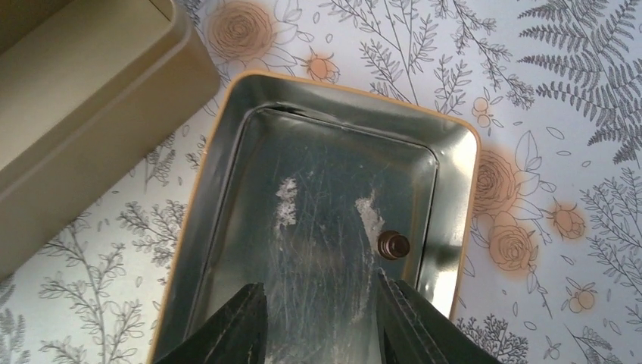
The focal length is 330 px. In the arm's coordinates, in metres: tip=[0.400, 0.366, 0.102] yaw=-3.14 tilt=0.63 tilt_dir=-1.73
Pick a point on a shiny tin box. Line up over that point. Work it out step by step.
Shiny tin box: at (338, 166)
Going straight down, the gripper lands at: (313, 273)
Offset right in the picture ≈ 0.013 m
Offset up in the picture ≈ 0.060 m
Picture right, in the arm's axes = (cos(yaw), sin(yaw)) = (cos(-3.14), sin(-3.14)) = (-1.000, -0.002)
Picture up, in the arm's axes = (-sin(yaw), cos(yaw)) = (0.002, -1.000)
Move = offset right * picture right + offset up * picture up = 0.013 * (-1.000, -0.002) + 0.060 * (0.002, -1.000) = (-0.013, -0.060) m
Goal = tip + move = (0.400, 0.366) + (-0.013, -0.060) = (0.387, 0.306) m
Length of the move = sqrt((-0.013)^2 + (-0.060)^2) = 0.061 m
Lined up to begin with (within 0.02 m)? 0.061 >= 0.02, so no
